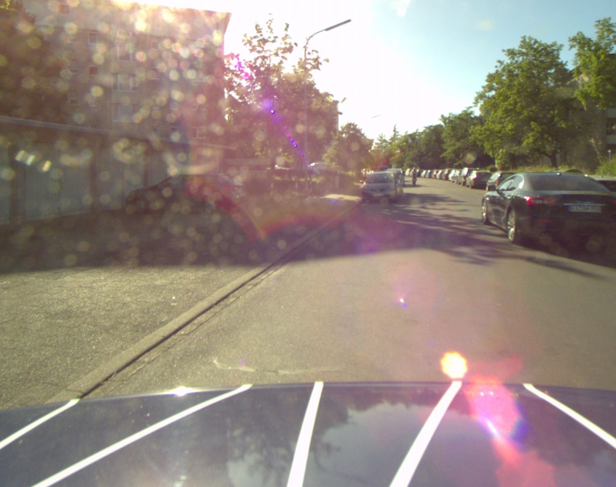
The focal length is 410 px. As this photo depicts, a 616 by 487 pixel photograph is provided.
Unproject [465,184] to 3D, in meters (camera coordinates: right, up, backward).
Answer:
(14.38, 5.41, -36.38)

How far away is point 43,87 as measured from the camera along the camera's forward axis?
33.1 meters

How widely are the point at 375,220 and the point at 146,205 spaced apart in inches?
308

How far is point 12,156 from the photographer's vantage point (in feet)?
35.6

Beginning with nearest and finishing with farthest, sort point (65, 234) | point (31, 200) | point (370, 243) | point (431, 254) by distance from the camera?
point (431, 254)
point (370, 243)
point (65, 234)
point (31, 200)

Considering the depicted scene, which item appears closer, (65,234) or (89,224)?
(65,234)

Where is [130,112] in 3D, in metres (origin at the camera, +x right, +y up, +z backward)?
(-15.76, 11.72, -35.36)

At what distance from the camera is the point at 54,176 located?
12.3m

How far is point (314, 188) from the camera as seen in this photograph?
2324 centimetres

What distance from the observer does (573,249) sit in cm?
598

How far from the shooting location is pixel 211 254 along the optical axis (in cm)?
827

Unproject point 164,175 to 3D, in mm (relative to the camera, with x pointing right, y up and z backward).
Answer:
(-6228, 3013, -17714)

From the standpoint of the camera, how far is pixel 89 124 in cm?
3471

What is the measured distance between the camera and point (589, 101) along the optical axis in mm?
39668

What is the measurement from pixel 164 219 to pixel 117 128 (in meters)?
26.6

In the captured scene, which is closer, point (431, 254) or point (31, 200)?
point (431, 254)

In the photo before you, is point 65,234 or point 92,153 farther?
point 92,153

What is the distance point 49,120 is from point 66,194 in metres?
20.1

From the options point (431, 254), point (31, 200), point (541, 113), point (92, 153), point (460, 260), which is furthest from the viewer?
point (541, 113)

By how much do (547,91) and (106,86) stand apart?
156ft

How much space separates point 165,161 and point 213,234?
8730 mm

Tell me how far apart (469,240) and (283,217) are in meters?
6.40

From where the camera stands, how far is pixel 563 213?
20.2 feet
